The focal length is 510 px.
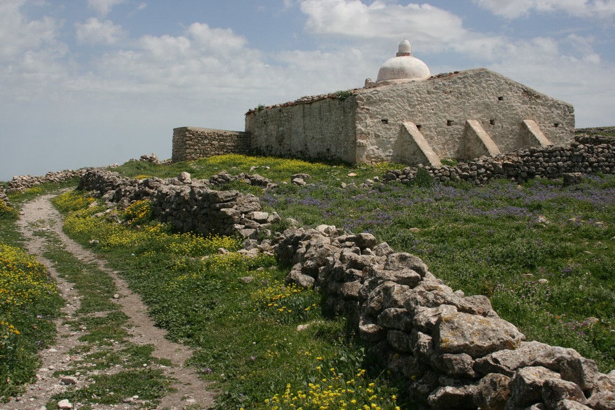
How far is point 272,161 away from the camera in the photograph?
25516mm

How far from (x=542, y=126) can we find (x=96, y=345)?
24.8m

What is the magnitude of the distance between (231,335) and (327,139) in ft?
60.4

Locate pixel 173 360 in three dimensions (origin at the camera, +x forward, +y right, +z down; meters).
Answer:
(6.95, -1.82, 2.12)

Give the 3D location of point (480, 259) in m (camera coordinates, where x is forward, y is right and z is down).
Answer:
(9.08, 3.07, 0.97)

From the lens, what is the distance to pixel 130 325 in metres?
8.33

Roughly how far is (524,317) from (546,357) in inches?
90.5

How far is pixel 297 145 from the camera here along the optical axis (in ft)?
89.2

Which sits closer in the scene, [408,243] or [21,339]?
[21,339]

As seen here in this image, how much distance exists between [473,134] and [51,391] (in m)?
22.1

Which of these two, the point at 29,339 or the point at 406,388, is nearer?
the point at 406,388

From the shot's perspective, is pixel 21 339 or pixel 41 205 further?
pixel 41 205

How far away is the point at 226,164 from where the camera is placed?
25484mm

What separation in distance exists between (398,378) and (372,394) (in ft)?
1.11

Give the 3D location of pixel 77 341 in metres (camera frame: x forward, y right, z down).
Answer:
(7.58, -3.42, 2.03)

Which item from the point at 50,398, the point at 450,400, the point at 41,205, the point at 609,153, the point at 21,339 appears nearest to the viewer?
the point at 450,400

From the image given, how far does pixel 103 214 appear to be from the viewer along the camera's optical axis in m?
18.7

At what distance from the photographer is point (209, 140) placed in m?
30.1

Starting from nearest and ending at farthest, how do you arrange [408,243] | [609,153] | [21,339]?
[21,339], [408,243], [609,153]

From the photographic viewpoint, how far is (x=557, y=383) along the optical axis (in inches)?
149

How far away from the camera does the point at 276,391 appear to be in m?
5.66

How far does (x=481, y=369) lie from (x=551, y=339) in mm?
1510

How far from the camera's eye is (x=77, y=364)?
22.0ft
